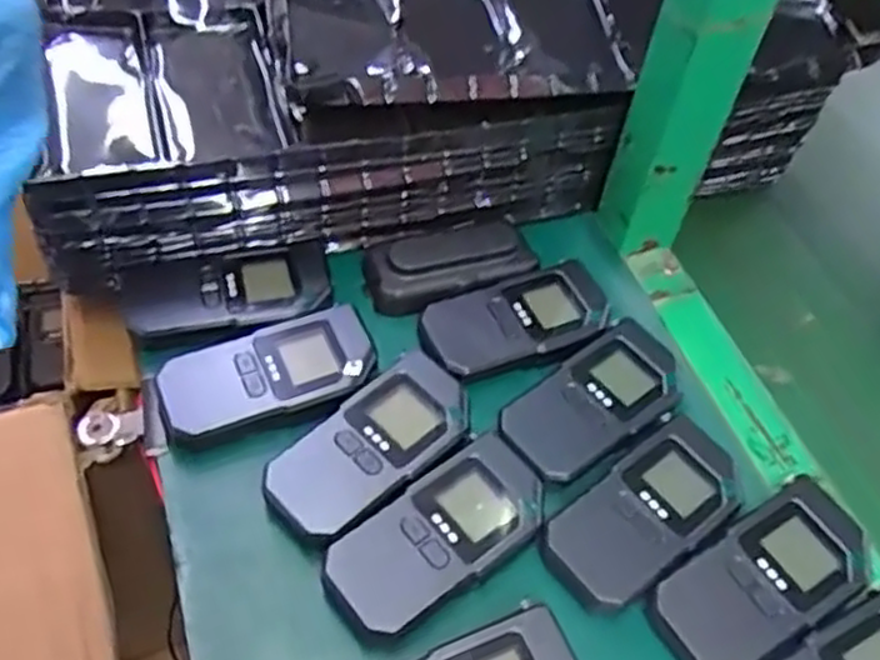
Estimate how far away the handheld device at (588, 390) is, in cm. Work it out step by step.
Edges: (522, 455), (667, 348)
True size ≈ 10.3 cm
Size in pixels = √((667 - 522)² + (455 - 348)²) = 180 px
Focal length ≈ 830 px
Depth = focal length · true size / size in pixels = 830 · 10.3 / 180 = 47.5 cm
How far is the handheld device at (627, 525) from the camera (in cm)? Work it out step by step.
Edges: (564, 584), (722, 449)
True size ≈ 10.9 cm
Size in pixels = √((722 - 564)² + (584 - 449)²) = 208 px
Depth = focal length · true size / size in pixels = 830 · 10.9 / 208 = 43.5 cm
